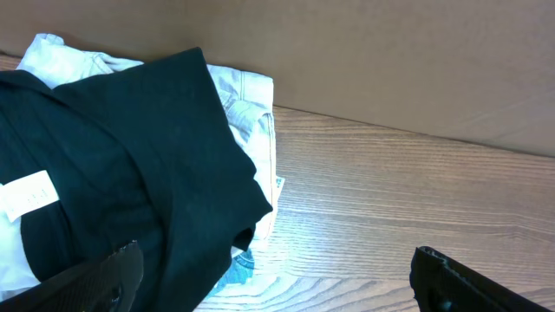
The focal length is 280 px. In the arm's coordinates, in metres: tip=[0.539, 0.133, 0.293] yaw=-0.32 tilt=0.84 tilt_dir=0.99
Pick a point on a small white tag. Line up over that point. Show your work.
Small white tag: pixel (29, 193)
Going straight down, the gripper lands at: (224, 257)
Gap right in the picture ≈ -0.150 m
Gap up in the picture ≈ 0.044 m
Picture right, in the arm's axes = (cos(yaw), sin(yaw)) = (cos(-0.32), sin(-0.32)) = (0.949, -0.315)
Picture up, in the arm's axes = (-sin(yaw), cos(yaw)) = (0.315, 0.949)
Move = gap right · picture right + gap up · picture up = -0.150 · (0.949, -0.315) + 0.044 · (0.315, 0.949) = (-0.128, 0.089) m
Goal = tip + move = (0.539, 0.133) + (-0.128, 0.089) = (0.411, 0.222) m
Distance to move = √((-0.128)² + 0.089²) = 0.156 m
Lined up before moving (within 0.02 m)? 0.156 ≥ 0.02, so no
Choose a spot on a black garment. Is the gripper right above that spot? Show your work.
Black garment: pixel (124, 133)
Going straight down, the gripper lands at: (224, 257)
Gap right in the picture ≈ -0.092 m
Gap up in the picture ≈ 0.098 m
Picture right, in the arm's axes = (cos(yaw), sin(yaw)) = (cos(-0.32), sin(-0.32)) = (0.949, -0.315)
Picture up, in the arm's axes = (-sin(yaw), cos(yaw)) = (0.315, 0.949)
Move = gap right · picture right + gap up · picture up = -0.092 · (0.949, -0.315) + 0.098 · (0.315, 0.949) = (-0.056, 0.122) m
Goal = tip + move = (0.539, 0.133) + (-0.056, 0.122) = (0.483, 0.255) m
Distance to move = √((-0.056)² + 0.122²) = 0.134 m
Lined up (within 0.02 m)? 0.134 ≥ 0.02, so no
